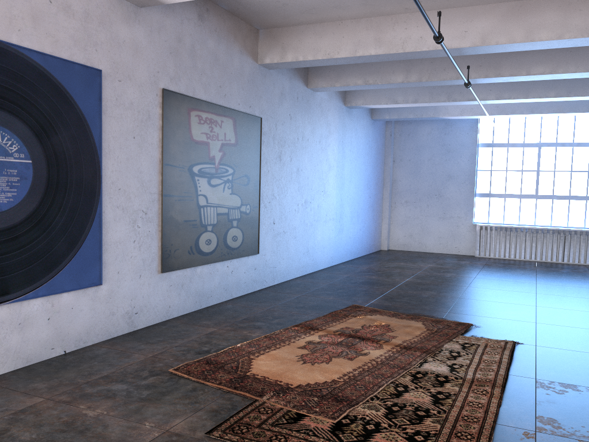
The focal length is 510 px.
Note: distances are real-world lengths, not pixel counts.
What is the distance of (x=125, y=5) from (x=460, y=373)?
4852 millimetres

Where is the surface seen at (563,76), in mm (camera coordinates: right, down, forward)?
(3803, -2398, 7841)

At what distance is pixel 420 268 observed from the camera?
1101 cm

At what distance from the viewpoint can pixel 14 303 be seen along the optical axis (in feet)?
14.0

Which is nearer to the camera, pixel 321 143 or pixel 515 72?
pixel 515 72

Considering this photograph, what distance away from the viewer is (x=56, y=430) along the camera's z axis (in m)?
3.27

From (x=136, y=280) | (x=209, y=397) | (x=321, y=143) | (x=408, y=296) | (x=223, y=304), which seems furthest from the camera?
(x=321, y=143)

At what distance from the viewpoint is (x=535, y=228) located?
12854 millimetres

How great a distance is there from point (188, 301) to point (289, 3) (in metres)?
4.00

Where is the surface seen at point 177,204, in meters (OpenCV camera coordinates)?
(-1.67, -0.34, 6.12)

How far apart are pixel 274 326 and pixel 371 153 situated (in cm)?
803

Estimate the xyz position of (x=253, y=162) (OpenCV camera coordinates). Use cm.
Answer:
(-95, -106, 769)

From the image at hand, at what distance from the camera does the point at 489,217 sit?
13.6 metres

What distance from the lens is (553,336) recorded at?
5869 millimetres

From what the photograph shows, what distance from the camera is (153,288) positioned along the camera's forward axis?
5.84 meters

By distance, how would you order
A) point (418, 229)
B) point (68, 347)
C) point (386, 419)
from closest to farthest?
point (386, 419) → point (68, 347) → point (418, 229)

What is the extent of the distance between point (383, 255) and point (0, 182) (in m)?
9.99

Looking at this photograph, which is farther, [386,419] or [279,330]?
[279,330]

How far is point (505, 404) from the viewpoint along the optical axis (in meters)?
3.89

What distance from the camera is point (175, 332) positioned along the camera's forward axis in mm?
5576

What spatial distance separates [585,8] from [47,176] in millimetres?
6063

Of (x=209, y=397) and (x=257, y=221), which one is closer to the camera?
(x=209, y=397)

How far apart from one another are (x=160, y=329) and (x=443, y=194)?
32.8ft
